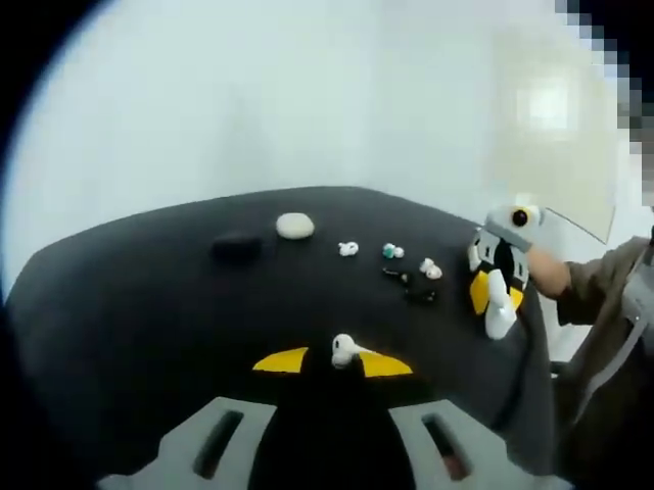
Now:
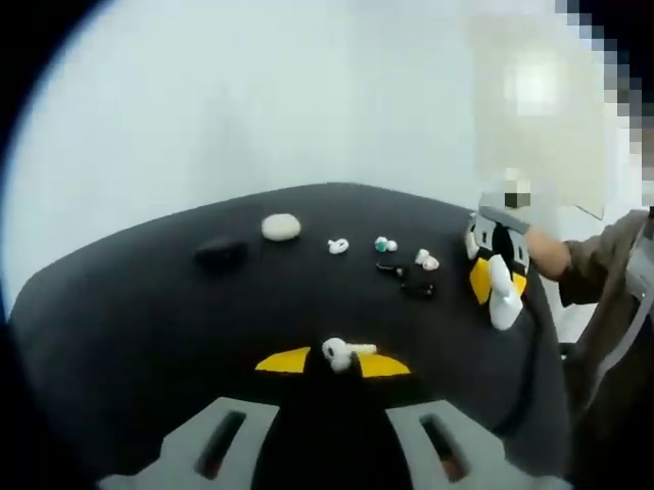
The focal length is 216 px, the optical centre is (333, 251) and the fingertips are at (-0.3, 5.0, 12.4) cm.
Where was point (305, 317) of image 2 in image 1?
[316, 316]
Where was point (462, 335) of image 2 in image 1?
[458, 340]
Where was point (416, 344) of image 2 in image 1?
[418, 347]
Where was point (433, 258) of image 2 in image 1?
[437, 268]
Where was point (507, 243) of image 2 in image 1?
[508, 259]
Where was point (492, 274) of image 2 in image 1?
[490, 286]
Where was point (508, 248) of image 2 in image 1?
[509, 264]
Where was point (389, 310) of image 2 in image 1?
[394, 313]
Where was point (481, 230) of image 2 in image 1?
[485, 244]
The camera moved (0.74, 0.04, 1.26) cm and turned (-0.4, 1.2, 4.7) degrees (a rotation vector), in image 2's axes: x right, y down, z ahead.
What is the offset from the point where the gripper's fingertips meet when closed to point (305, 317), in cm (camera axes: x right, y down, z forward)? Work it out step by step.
Match in image 1: (316, 316)
Lens distortion: too large to triangulate
Depth ≈ 15.2 cm
Right of the camera ≈ -2.1 cm
Down from the camera ≈ 4.8 cm
From the fingertips = (right, down, depth) - fingertips = (-2.1, 4.8, 15.2) - (-0.3, 5.0, 12.4) = (-1.8, -0.2, 2.8) cm
Would the fingertips close on that exact spot? no
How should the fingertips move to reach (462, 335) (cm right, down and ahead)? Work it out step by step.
Match in image 1: (458, 340)
Lens distortion: too large to triangulate
Depth ≈ 13.5 cm
Right of the camera ≈ 9.8 cm
Down from the camera ≈ 6.4 cm
From the fingertips = (right, down, depth) - fingertips = (9.8, 6.4, 13.5) - (-0.3, 5.0, 12.4) = (10.1, 1.4, 1.1) cm
Would the fingertips close on that exact spot? no
